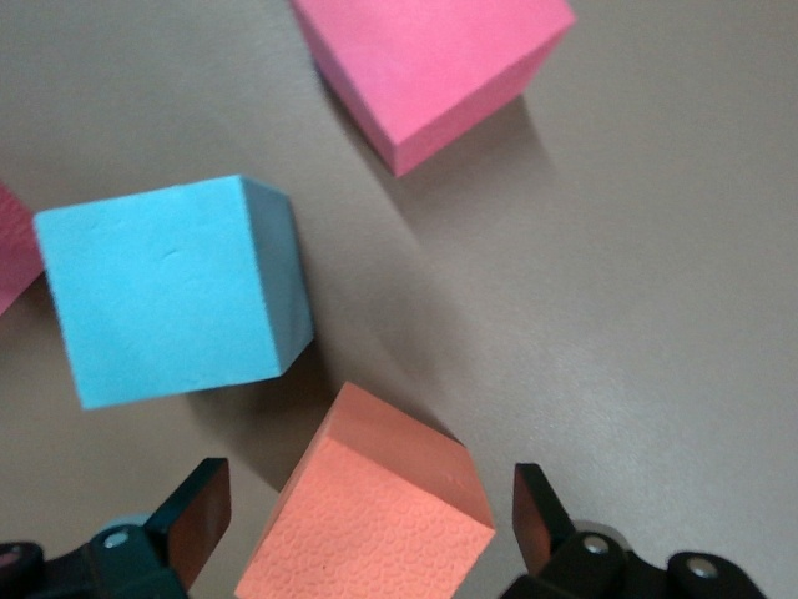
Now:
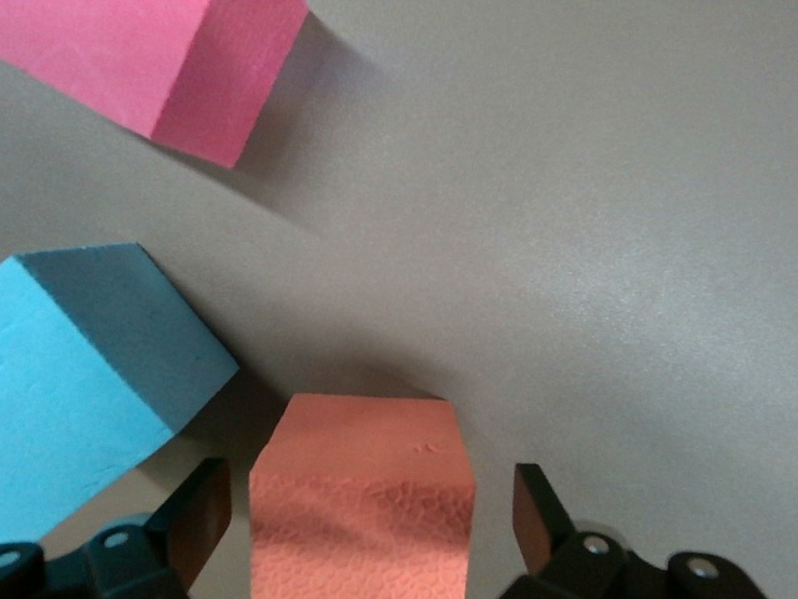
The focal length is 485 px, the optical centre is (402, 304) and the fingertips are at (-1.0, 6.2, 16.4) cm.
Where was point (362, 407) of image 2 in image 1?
[402, 420]
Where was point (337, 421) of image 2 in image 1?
[384, 422]
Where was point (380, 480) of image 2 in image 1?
[421, 489]
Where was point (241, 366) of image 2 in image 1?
[315, 337]
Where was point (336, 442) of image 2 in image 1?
[386, 442]
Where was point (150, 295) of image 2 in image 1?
[287, 246]
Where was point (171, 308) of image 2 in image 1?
[293, 265]
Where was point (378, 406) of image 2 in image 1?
[415, 426]
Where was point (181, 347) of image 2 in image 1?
[293, 302]
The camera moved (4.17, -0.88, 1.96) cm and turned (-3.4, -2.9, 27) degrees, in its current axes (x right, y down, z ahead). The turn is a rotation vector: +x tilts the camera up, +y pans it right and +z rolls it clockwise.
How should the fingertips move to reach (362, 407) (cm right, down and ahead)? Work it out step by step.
Match in image 1: (402, 420)
Lens distortion: small
With the camera's turn undone = (402, 420) rotated by (3.4, 2.9, -27) degrees = (471, 373)
Disparity in x = 471 − 362 = 109 px
Pixels from centre = 471 − 402 = 69 px
Depth = (focal length × move right − pixels from centre × move ahead) / disparity = (485 × 4.17 − 69 × 1.96) / 109 = (2022.45 − 135.24) / 109 = 1887.21 / 109 = 17.3 cm
Right of the camera = (x − centre x) × depth / focal length = (362 − 402) × 17.3 / 485 = -1.4 cm
Down from the camera = (y − centre y) × depth / focal length = (407 − 304) × 17.3 / 485 = 3.7 cm
Offset = (right, down, depth) − fingertips = (-1.4, 3.7, 17.3) − (-1.0, 6.2, 16.4) = (-0.4, -2.5, 0.9) cm
Is that point where the fingertips would close? no
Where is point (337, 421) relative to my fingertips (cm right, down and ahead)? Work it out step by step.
Match in image 1: (384, 422)
Lens distortion: small
With the camera's turn undone = (384, 422) rotated by (3.4, 2.9, -27) degrees = (456, 383)
Disparity in x = 456 − 337 = 119 px
Pixels from centre = 456 − 402 = 54 px
Depth = (focal length × move right − pixels from centre × move ahead) / disparity = (485 × 4.17 − 54 × 1.96) / 119 = (2022.45 − 105.84) / 119 = 1916.61 / 119 = 16.1 cm
Right of the camera = (x − centre x) × depth / focal length = (337 − 402) × 16.1 / 485 = -2.2 cm
Down from the camera = (y − centre y) × depth / focal length = (421 − 304) × 16.1 / 485 = 3.9 cm
Offset = (right, down, depth) − fingertips = (-2.2, 3.9, 16.1) − (-1.0, 6.2, 16.4) = (-1.2, -2.3, -0.3) cm
Is that point where the fingertips would close? no
